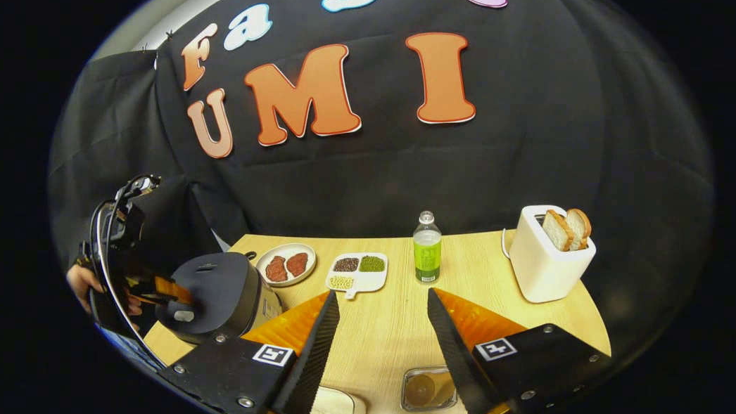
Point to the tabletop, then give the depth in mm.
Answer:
(389, 329), 392 mm

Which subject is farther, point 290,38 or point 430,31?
point 290,38

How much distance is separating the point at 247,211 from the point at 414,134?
2.374 feet

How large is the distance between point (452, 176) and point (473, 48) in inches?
16.37

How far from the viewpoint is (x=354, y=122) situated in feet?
1.865

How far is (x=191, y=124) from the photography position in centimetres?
65.7

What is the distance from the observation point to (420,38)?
0.404m

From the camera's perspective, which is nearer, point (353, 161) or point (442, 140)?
point (442, 140)

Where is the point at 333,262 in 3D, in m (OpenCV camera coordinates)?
(-0.096, 0.178, 0.612)

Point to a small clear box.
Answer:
[428, 389]

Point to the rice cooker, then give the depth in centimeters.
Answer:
[217,295], 28.6 centimeters

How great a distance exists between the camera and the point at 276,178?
0.720m

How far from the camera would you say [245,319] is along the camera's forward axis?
0.893 ft

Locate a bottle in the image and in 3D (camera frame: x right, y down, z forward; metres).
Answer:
(427, 256), at (0.121, 0.118, 0.442)

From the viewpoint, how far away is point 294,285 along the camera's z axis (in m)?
0.559

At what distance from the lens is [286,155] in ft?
2.182

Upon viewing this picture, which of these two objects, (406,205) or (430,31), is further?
(406,205)

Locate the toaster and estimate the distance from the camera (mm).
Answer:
(549, 262), 286 mm

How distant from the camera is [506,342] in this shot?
6.6 centimetres

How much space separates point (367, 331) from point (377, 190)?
439 millimetres

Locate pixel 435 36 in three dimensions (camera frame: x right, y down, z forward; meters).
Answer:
(0.168, -0.485, 0.393)

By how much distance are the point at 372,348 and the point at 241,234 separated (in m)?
0.835
